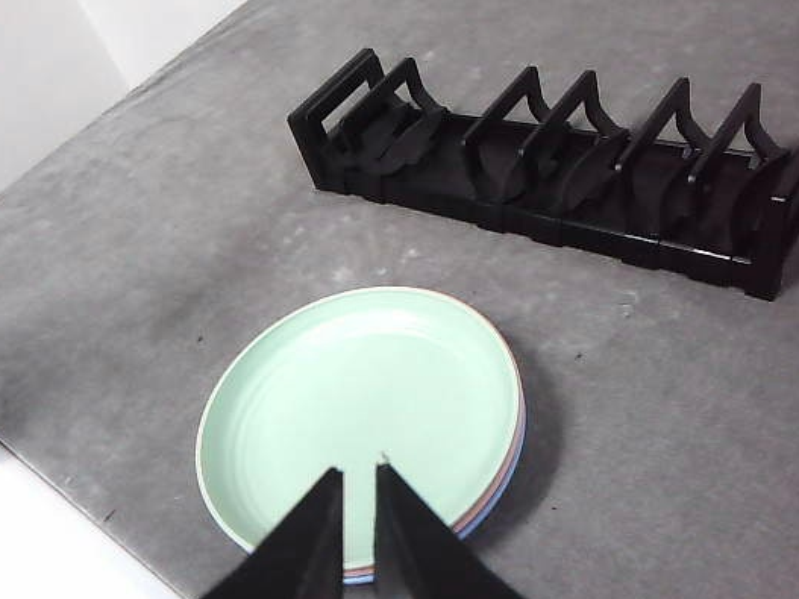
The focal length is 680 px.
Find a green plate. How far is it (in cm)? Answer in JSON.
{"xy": [372, 376], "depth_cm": 46.5}
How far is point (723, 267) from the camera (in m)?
0.428
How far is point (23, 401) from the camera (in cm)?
58.4
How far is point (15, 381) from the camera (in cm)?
60.5
